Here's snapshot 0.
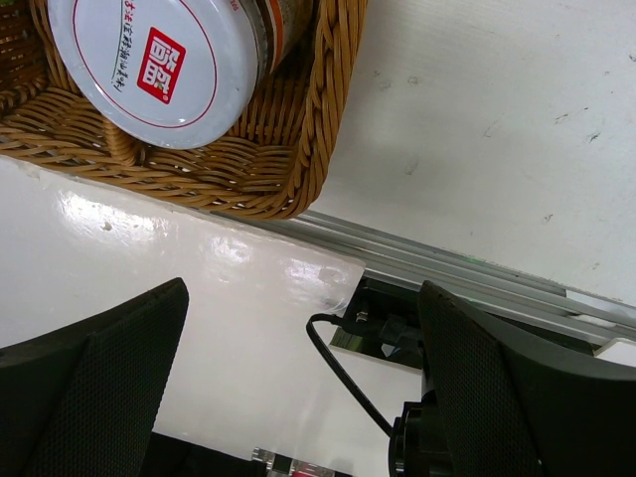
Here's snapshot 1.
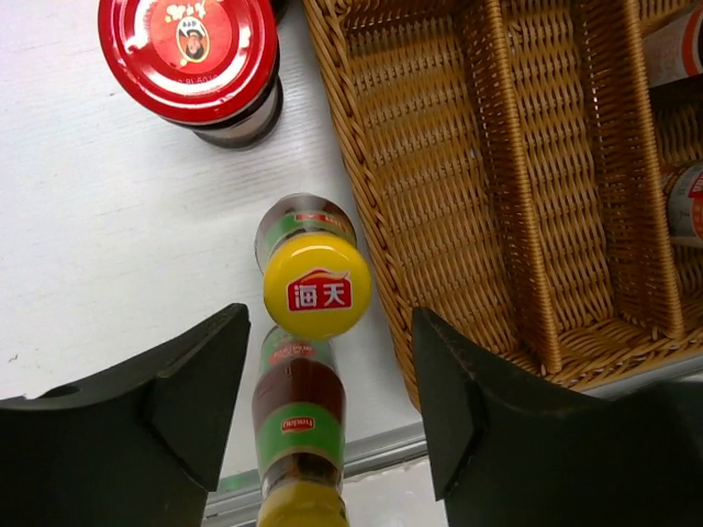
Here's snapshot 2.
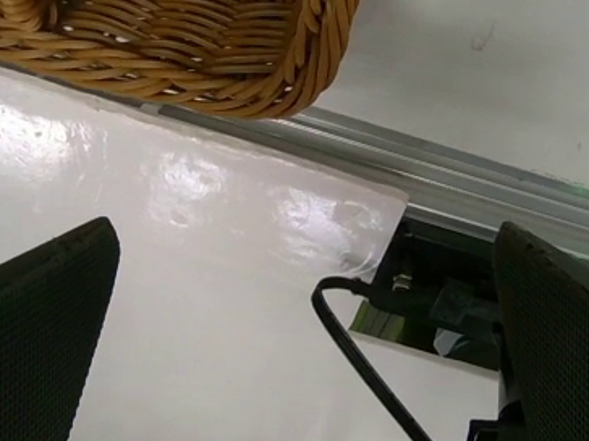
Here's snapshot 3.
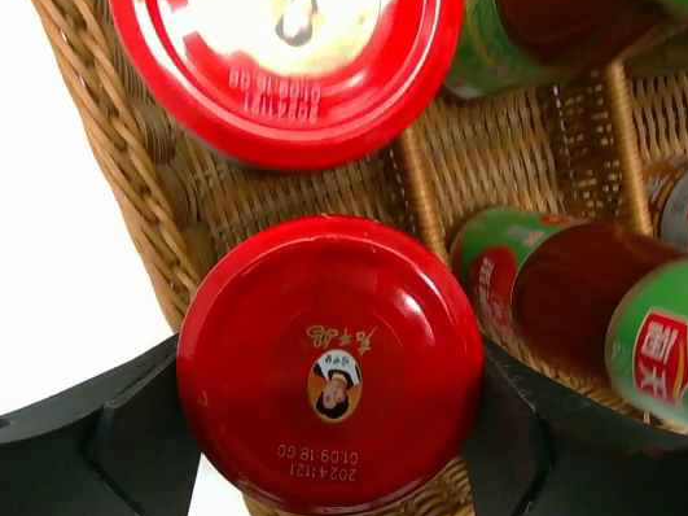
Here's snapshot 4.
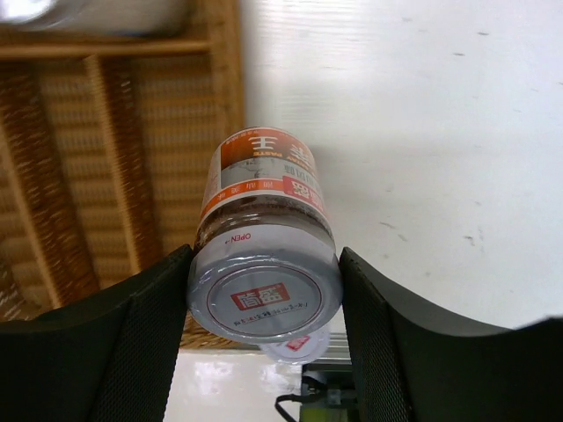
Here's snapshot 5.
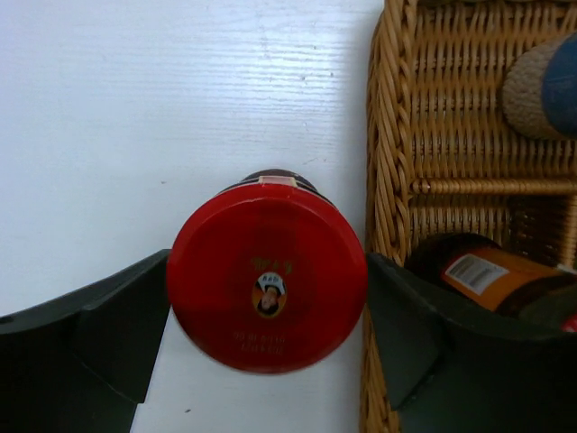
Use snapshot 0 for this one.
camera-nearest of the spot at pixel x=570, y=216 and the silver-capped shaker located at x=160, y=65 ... The silver-capped shaker located at x=160, y=65.
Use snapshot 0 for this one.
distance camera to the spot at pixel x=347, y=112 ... 0.223 m.
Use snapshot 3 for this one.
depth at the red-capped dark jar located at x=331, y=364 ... 0.105 m.
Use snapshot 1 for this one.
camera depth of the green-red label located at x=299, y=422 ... 0.187 m.
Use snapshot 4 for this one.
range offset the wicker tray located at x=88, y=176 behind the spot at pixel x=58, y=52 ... 0.095 m.
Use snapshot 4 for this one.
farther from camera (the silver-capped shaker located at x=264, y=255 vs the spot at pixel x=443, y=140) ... The spot at pixel x=443, y=140.
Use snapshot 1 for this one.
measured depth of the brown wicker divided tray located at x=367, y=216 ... 0.254 m.
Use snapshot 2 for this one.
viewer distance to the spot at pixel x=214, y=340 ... 0.445 m.
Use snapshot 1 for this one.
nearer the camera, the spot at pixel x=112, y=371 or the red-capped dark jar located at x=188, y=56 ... The spot at pixel x=112, y=371.
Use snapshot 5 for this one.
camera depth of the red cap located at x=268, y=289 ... 0.114 m.
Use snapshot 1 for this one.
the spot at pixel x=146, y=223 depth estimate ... 0.299 m.
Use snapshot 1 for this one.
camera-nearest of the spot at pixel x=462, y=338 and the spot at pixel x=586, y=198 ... The spot at pixel x=462, y=338.
